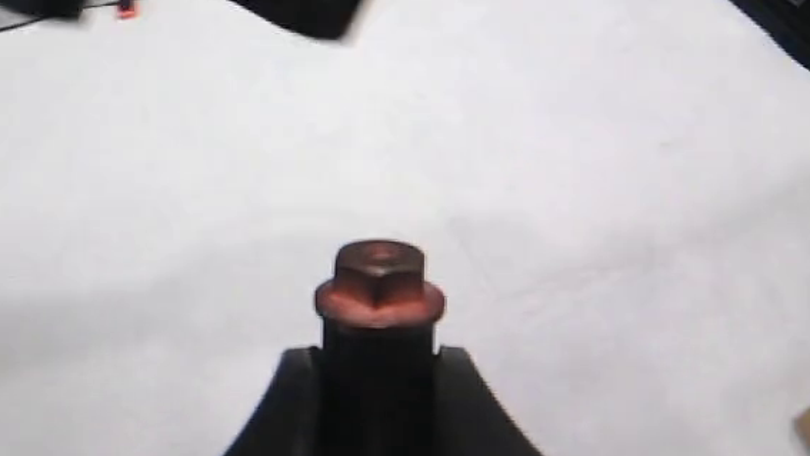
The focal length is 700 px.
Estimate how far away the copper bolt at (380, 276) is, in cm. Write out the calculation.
Actual size ≈ 1.3 cm
Edges: (380, 240), (380, 328)
Size in the image = 328 - 240 = 88 px
Distance from the camera = focal length · actual size / size in the image = 700 · 1.3 / 88 = 10.3 cm
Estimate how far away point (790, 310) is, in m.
0.416
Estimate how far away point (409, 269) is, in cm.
10.0
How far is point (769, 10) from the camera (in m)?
0.570
